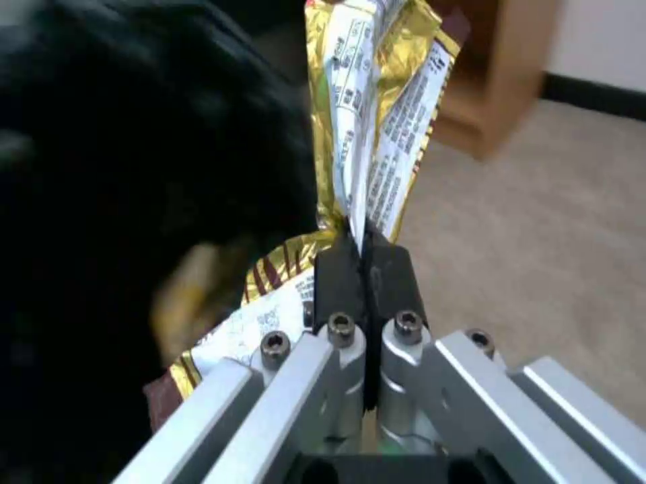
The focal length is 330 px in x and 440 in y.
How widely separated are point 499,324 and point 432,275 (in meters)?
0.11

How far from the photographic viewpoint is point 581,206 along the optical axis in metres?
0.59

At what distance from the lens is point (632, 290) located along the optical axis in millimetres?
472

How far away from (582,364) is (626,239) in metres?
0.24

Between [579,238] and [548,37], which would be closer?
[579,238]

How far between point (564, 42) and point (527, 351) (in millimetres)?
669

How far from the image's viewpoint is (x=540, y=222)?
0.58 meters

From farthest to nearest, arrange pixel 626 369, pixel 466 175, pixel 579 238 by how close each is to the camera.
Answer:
pixel 466 175
pixel 579 238
pixel 626 369

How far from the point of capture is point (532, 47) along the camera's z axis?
0.69 m

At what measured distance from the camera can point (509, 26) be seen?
582mm

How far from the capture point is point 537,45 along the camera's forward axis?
2.314 ft

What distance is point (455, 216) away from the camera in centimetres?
60.9

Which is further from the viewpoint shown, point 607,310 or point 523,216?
point 523,216

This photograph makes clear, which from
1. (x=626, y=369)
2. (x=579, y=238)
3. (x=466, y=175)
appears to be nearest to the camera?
(x=626, y=369)

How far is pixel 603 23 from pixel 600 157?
242 mm

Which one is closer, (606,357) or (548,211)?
(606,357)

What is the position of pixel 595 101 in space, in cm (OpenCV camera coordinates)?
(65.4, -25.7, 78.8)

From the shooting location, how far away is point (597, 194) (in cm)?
60.9

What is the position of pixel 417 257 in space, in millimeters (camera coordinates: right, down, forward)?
(158, 17, 557)

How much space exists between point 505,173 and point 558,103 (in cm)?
31.6

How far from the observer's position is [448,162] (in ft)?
2.37

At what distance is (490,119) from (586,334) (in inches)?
14.29

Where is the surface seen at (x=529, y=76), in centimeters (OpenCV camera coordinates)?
(46.2, -28.3, 73.6)
